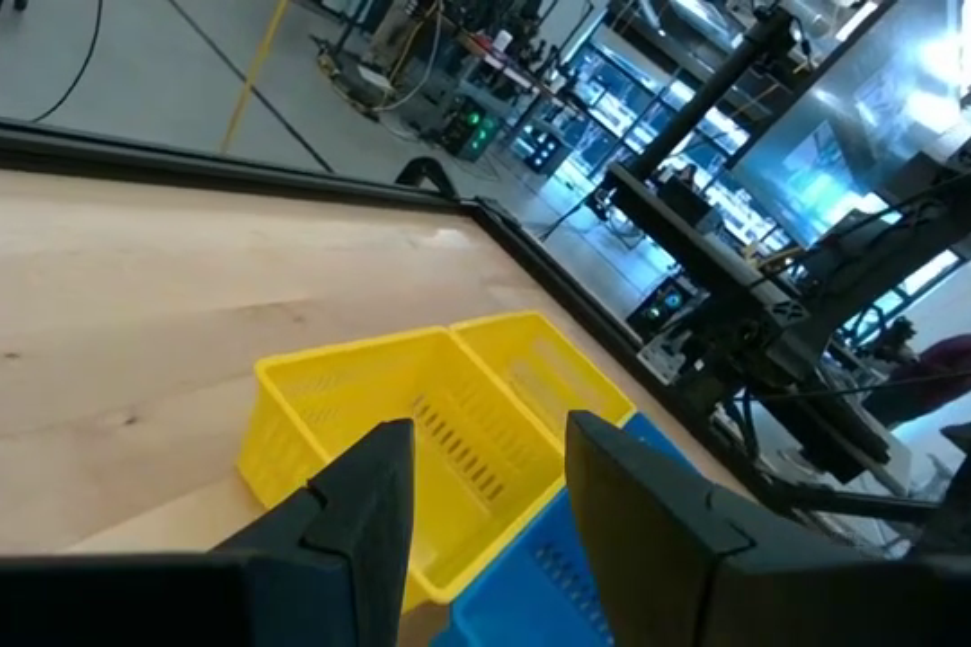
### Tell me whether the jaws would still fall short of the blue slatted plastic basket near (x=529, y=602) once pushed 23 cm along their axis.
no

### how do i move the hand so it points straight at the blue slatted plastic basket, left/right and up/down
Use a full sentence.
Relative to where the gripper currently aims, the blue slatted plastic basket lies 3.9 cm to the right and 17.9 cm down.

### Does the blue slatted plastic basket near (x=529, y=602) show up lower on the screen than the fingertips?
Yes.

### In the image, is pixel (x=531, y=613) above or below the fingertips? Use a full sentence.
Pixel (x=531, y=613) appears below the fingertips in the image.

